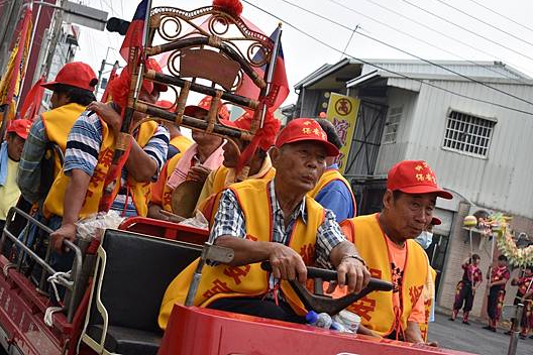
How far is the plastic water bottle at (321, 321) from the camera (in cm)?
405.1
